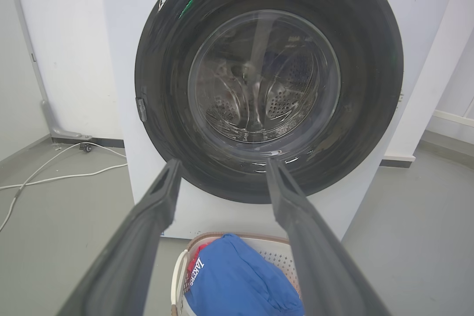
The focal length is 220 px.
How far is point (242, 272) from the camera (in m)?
0.472
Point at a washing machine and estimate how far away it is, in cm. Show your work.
Location: (258, 79)
Opposite edges: (120, 119), (398, 119)
Apparent size = 398 − 120 = 278 px
Actual size ≈ 59.5 cm
Distance = focal length × actual size / apparent size = 220 × 59.5 / 278 = 47.1 cm
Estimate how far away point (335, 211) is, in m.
0.577
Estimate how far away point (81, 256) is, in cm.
62.6
